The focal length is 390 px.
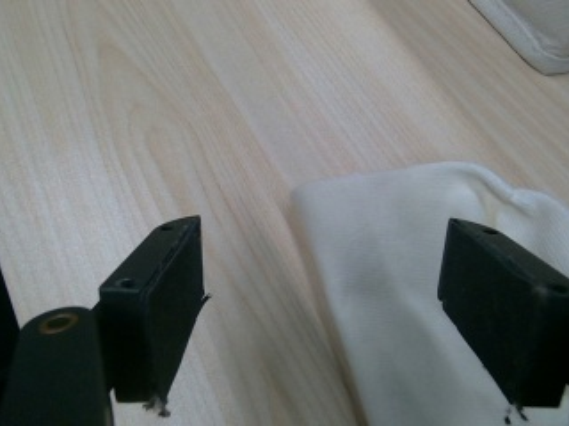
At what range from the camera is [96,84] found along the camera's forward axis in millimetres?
165

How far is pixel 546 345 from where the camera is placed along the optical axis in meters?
0.07

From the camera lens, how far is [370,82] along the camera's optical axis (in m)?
0.16

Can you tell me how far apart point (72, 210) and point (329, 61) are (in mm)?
121

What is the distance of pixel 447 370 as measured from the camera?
12.6cm

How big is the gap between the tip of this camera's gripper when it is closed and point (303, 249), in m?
0.03

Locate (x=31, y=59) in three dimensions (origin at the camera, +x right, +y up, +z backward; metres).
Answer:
(-0.113, 0.069, -0.171)

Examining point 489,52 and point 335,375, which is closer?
point 335,375

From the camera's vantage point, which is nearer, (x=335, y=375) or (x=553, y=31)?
(x=335, y=375)

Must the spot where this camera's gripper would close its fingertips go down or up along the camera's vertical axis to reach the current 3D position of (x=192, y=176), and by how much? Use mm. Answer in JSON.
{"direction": "up", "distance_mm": 21}

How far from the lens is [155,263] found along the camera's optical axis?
75 mm

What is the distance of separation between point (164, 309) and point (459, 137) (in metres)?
0.13

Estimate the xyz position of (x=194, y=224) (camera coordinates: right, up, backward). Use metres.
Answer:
(-0.022, -0.003, -0.095)

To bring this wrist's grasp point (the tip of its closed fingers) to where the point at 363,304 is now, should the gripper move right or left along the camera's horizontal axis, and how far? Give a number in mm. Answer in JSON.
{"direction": "right", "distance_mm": 18}

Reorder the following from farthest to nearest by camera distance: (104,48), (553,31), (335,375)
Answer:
(104,48), (553,31), (335,375)

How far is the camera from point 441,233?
5.50 inches

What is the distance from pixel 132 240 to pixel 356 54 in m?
0.12

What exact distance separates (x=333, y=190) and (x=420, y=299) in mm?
49

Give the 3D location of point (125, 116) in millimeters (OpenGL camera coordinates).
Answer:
(-66, 40, -160)

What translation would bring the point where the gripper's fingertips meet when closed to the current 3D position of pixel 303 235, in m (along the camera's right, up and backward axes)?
(-0.002, -0.002, -0.031)

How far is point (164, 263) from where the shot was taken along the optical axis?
76 mm

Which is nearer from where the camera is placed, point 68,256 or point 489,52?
point 68,256

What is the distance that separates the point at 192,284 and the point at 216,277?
0.05 m

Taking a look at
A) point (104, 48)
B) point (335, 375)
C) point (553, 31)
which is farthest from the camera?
point (104, 48)

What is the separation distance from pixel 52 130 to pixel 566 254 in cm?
19.5

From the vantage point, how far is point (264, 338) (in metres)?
0.13

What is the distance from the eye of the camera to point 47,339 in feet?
0.20
